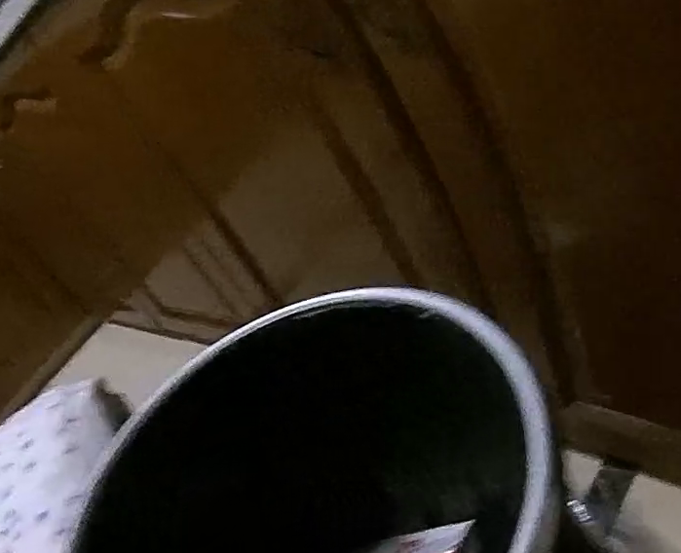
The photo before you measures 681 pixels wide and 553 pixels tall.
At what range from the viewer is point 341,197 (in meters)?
0.634

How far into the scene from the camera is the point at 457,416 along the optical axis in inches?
10.59

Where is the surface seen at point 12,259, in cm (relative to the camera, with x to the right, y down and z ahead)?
(-88.9, -8.1, 149.3)

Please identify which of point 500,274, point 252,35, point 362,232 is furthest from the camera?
point 362,232

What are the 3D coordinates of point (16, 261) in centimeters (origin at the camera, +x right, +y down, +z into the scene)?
(-88.2, -7.5, 150.2)

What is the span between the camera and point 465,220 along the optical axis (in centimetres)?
55.2

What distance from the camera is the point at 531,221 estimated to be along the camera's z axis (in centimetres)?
50.4

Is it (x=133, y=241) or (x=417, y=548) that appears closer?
(x=417, y=548)

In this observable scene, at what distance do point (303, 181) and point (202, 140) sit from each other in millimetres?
142

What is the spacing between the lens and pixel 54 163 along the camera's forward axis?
38.73 inches

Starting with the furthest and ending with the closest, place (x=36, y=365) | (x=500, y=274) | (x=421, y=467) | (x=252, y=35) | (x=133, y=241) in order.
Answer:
(x=36, y=365) → (x=133, y=241) → (x=500, y=274) → (x=252, y=35) → (x=421, y=467)

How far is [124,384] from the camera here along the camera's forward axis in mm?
1366

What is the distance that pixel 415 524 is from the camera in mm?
334

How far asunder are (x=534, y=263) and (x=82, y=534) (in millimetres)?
443

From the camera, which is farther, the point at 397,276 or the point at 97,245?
the point at 97,245

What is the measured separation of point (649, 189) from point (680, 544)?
16.29 inches

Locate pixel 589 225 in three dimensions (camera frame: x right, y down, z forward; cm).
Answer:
(20.5, -5.1, 46.4)

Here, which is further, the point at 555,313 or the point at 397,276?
the point at 397,276

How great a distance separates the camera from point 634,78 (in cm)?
35.0

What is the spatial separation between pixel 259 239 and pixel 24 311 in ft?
3.497

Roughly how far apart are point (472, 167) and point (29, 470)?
0.413 metres

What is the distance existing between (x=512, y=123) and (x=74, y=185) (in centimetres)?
83.2

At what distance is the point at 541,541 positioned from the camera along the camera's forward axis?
0.148 meters
